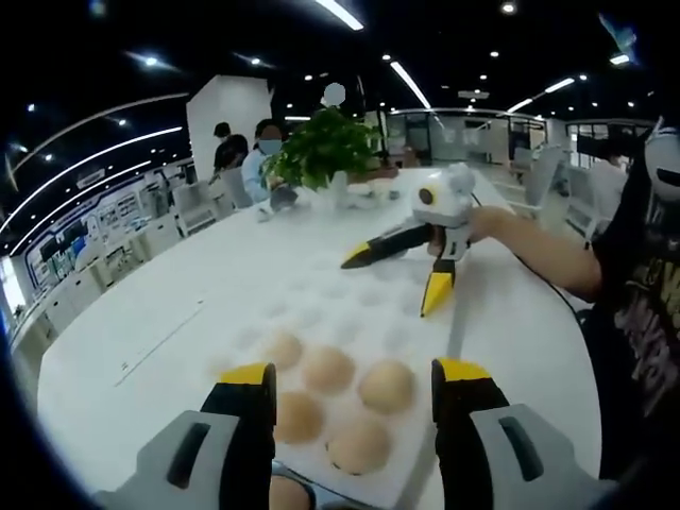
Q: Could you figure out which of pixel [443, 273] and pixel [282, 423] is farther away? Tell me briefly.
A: Pixel [443, 273], I'd say.
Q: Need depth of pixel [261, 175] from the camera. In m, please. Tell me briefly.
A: 0.705 meters from the camera.
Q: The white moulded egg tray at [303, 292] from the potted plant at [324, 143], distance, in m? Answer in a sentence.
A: I'd say 0.475 meters.
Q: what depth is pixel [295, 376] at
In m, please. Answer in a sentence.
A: It's roughly 0.165 meters from the lens.
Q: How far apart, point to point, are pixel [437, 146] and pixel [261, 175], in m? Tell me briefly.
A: approx 5.901 meters
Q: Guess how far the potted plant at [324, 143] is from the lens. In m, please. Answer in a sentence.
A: I'd estimate 0.580 meters.
